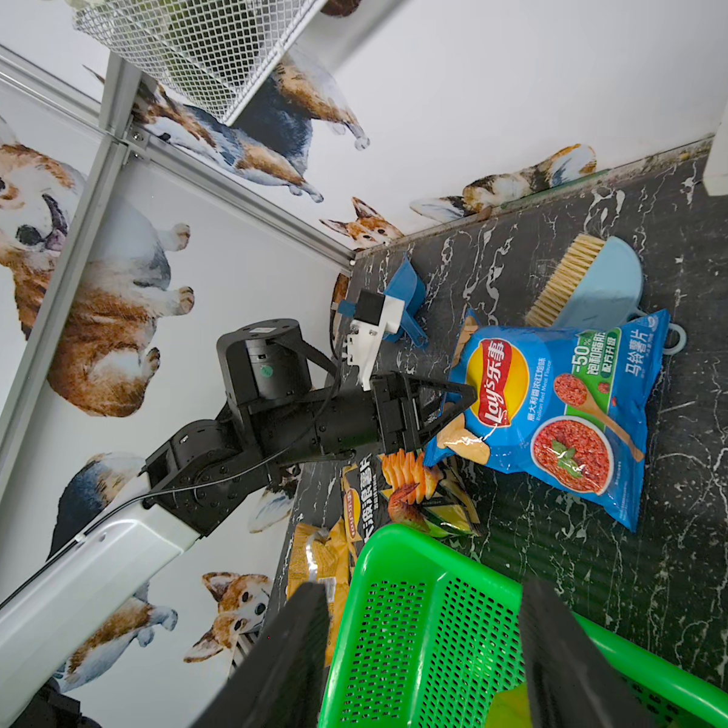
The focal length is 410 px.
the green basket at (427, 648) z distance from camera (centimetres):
45.8
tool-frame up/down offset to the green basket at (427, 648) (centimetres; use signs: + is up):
-37.8
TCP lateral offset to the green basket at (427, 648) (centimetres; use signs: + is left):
-0.1
